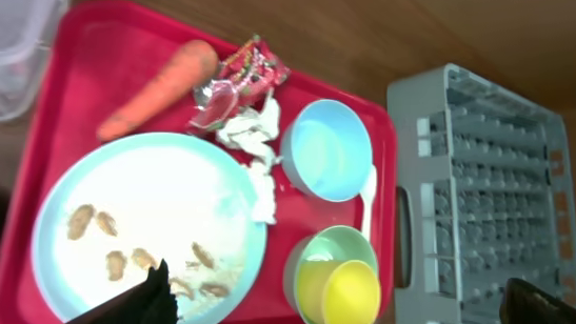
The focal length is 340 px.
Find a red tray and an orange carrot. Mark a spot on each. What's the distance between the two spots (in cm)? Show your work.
Red tray: pixel (118, 40), depth ≈ 30.9 cm
Orange carrot: pixel (191, 67), depth ≈ 31.6 cm
Offset in the image plane ≈ 6.8 cm
Depth offset = 31.6 - 30.9 = 0.7 cm
Total distance = √(offset in the image plane² + depth offset²) = √(6.8² + 0.7²) = 6.8 cm
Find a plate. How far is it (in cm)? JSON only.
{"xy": [155, 169], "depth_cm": 30.8}
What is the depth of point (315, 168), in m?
0.431
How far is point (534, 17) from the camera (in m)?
0.643
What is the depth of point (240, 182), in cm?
35.0
